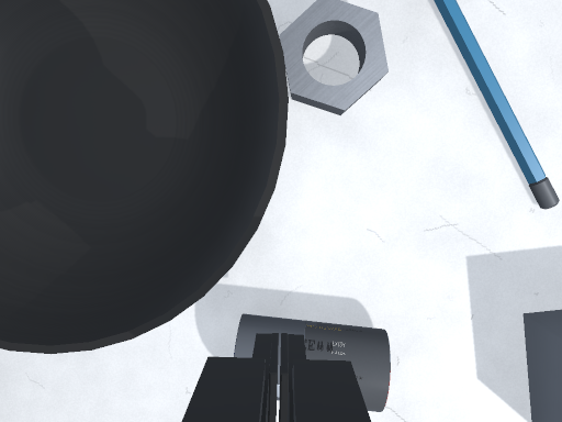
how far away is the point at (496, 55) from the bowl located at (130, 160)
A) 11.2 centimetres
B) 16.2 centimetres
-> B
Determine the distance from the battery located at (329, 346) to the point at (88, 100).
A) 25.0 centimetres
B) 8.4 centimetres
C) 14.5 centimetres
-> C
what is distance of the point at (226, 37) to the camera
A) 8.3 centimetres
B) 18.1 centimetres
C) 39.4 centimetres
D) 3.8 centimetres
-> B
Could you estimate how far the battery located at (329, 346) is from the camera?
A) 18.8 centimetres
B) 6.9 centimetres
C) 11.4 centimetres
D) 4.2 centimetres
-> A
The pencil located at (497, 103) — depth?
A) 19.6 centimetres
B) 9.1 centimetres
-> A
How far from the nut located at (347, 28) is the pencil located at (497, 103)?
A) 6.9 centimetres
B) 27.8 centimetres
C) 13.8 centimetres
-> A
